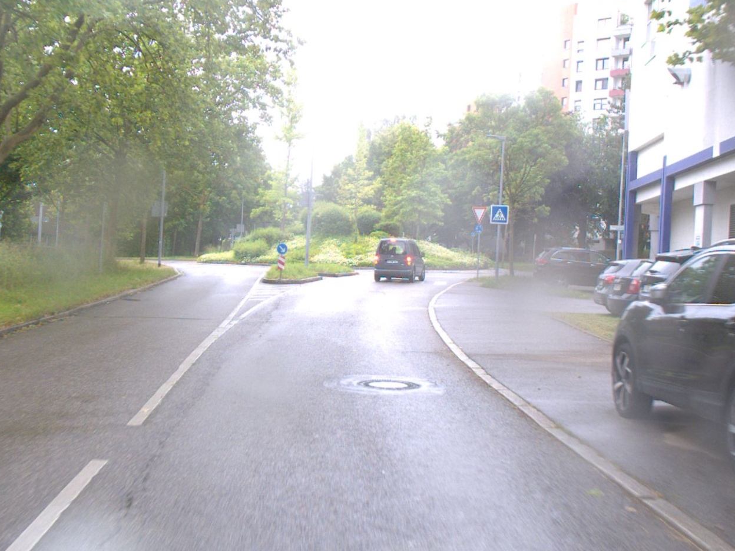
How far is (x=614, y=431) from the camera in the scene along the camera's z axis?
8.27 m

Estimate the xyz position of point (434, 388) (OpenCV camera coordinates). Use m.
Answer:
(0.78, 1.24, 11.08)

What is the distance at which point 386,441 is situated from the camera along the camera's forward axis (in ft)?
25.7

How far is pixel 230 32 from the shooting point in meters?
20.8

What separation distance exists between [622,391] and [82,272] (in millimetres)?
23372

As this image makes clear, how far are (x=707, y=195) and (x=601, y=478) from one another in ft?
99.8

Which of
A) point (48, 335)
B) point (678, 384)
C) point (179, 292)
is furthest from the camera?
point (179, 292)

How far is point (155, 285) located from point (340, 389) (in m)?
22.2

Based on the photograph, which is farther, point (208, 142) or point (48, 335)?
point (208, 142)

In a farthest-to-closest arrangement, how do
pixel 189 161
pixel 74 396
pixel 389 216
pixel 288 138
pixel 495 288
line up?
1. pixel 389 216
2. pixel 288 138
3. pixel 495 288
4. pixel 189 161
5. pixel 74 396

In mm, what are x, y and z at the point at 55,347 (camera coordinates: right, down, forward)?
(-4684, 1027, 14092)

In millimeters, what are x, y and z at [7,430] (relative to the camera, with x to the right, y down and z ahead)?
(-2994, 1233, 7829)

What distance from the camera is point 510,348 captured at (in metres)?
15.2

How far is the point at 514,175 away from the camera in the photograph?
40012mm

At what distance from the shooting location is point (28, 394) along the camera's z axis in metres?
9.73

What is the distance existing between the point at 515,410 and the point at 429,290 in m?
27.0

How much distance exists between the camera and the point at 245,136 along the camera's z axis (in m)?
37.2

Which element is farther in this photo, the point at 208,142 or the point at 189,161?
the point at 189,161

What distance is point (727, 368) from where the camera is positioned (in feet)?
19.6

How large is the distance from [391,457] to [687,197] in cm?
3812

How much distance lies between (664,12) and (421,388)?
601cm

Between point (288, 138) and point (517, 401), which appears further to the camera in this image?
point (288, 138)

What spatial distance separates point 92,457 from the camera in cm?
690
